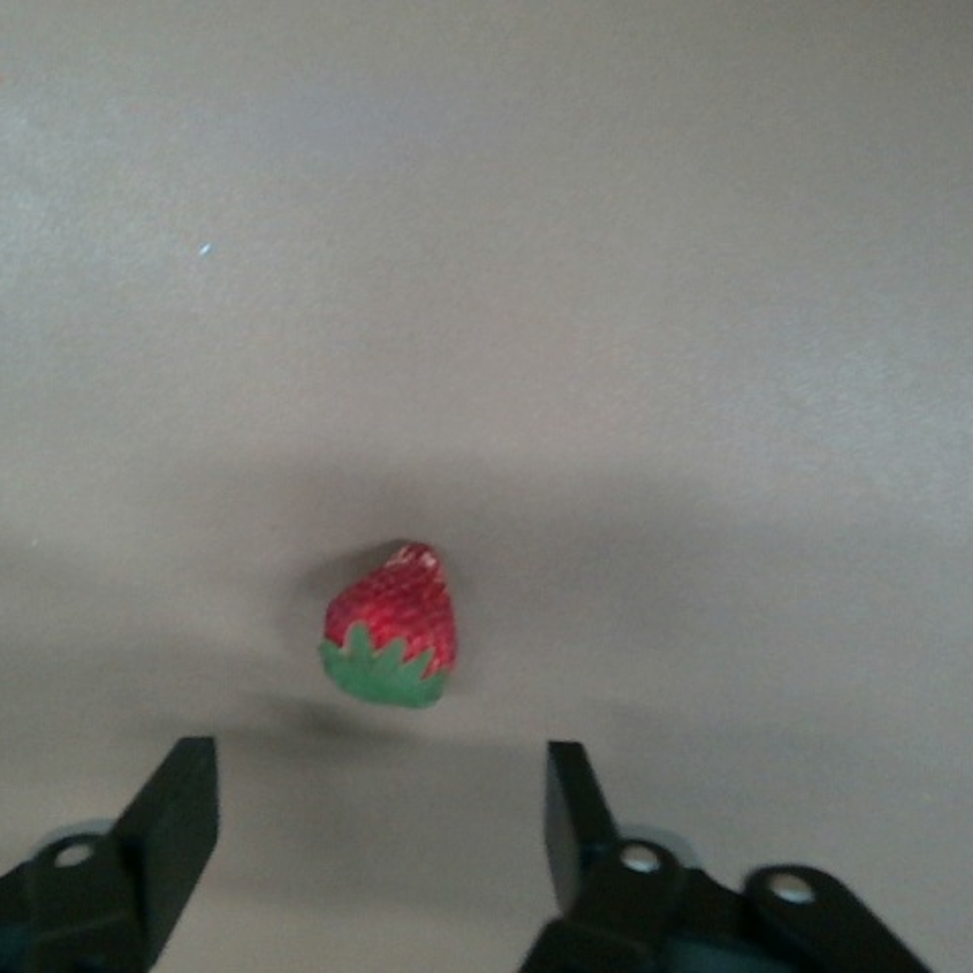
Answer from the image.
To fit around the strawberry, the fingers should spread 3 centimeters.
